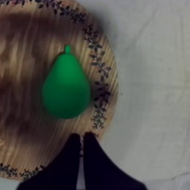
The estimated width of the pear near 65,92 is 6 cm.
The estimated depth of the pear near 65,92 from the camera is 23 cm.
